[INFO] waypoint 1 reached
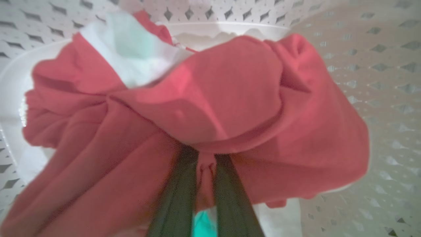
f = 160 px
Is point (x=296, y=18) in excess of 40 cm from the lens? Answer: No.
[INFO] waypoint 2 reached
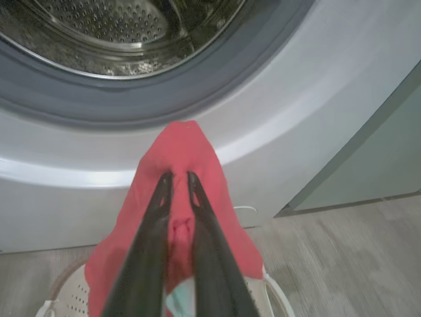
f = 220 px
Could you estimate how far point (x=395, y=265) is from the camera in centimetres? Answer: 56.4 cm.
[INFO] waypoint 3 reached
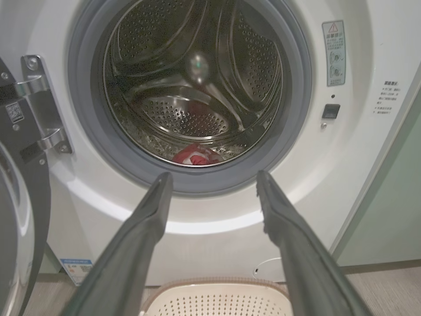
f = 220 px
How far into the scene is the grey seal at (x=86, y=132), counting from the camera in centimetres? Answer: 32.6 cm.
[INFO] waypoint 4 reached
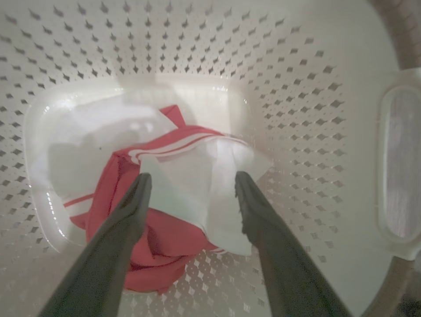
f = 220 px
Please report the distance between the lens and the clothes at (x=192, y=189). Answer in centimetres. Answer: 19.2 cm.
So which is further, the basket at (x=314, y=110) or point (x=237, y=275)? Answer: Point (x=237, y=275).
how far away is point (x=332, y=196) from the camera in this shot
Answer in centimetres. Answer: 18.0 cm.
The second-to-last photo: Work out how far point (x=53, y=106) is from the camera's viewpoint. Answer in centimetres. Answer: 30.2 cm.
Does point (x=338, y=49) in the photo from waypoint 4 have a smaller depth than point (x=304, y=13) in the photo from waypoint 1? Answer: Yes.
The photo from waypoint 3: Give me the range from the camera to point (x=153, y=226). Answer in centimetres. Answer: 8.2 cm.
